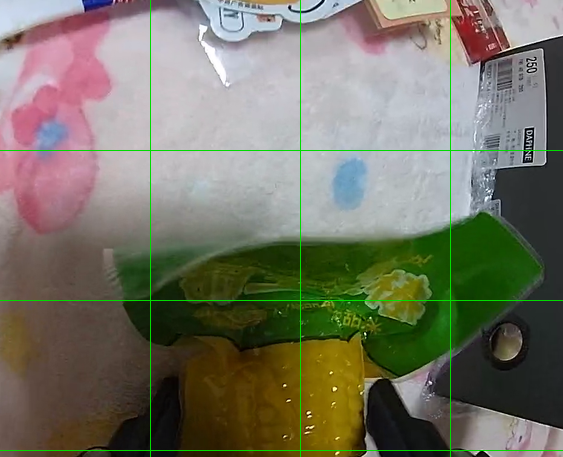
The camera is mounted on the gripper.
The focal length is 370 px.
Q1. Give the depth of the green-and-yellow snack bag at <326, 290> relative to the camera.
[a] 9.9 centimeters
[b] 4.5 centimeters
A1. [a]

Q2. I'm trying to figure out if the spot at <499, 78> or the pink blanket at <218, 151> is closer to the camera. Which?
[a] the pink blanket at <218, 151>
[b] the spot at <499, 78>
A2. [a]

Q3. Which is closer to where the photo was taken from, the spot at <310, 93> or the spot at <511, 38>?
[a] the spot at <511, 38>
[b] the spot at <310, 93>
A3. [b]

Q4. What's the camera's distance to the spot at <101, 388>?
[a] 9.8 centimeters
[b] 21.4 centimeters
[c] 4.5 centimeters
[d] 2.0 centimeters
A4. [a]

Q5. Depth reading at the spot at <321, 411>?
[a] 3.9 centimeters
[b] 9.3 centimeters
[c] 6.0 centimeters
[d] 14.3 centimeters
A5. [b]

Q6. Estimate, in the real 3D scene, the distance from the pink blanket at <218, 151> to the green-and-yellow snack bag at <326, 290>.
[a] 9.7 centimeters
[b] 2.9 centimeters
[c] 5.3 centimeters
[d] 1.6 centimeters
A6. [c]

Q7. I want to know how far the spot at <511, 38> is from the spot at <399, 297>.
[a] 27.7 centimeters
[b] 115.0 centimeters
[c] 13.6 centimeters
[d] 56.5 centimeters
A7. [a]

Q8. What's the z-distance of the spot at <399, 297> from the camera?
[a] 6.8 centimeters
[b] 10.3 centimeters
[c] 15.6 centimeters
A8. [b]

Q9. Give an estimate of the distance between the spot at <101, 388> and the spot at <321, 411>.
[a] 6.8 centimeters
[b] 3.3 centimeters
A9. [a]

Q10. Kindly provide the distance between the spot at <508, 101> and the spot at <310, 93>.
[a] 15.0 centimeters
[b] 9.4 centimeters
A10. [a]

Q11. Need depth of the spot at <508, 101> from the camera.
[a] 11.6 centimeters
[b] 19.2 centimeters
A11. [b]

